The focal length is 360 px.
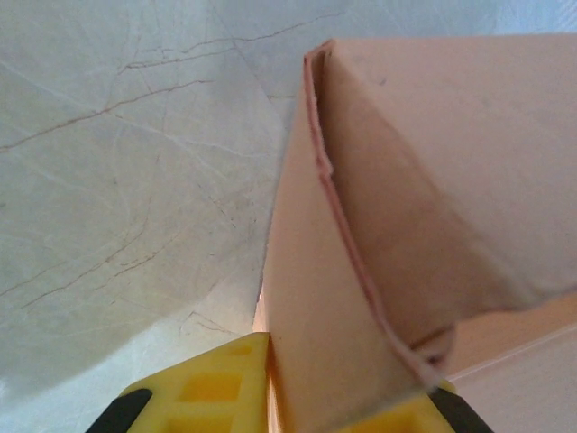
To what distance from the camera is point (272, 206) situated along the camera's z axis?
0.115 m

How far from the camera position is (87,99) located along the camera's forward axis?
7.3 cm

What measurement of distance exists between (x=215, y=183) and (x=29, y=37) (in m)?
0.050

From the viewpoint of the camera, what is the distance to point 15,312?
0.243 feet

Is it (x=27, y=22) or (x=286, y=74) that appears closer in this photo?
(x=27, y=22)

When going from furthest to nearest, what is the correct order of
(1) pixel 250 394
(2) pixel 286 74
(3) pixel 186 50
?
1. (2) pixel 286 74
2. (3) pixel 186 50
3. (1) pixel 250 394

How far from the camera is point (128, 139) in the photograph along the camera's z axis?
0.080 m

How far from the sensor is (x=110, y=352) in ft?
0.297

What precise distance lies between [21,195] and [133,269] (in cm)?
3.0

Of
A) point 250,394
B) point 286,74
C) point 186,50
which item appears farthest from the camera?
point 286,74

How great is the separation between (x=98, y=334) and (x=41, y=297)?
0.057 feet

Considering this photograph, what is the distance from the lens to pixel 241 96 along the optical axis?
97 millimetres

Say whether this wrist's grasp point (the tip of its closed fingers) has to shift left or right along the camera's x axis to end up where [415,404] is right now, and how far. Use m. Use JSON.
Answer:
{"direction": "right", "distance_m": 0.021}

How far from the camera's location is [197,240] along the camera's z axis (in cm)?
10.0

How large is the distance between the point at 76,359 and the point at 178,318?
27mm

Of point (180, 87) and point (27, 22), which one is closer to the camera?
point (27, 22)

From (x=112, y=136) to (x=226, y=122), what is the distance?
30 millimetres

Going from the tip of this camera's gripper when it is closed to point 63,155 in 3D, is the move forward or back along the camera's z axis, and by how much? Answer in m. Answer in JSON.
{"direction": "back", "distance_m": 0.020}

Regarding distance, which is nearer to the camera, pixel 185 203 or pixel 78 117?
pixel 78 117

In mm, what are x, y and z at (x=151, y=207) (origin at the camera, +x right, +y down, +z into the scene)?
(-33, -3, 88)

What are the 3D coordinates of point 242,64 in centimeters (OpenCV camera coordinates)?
(-1.1, -4.1, 9.5)

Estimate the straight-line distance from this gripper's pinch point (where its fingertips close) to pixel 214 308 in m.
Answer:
0.029

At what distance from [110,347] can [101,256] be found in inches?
1.00

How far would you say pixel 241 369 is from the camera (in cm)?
7.0

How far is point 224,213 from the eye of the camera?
0.103 meters

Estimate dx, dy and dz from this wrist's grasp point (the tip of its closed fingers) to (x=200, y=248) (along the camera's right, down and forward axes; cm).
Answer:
(-2.4, -2.6, 0.8)

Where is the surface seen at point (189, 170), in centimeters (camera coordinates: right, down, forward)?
(-2.4, -1.2, 9.3)
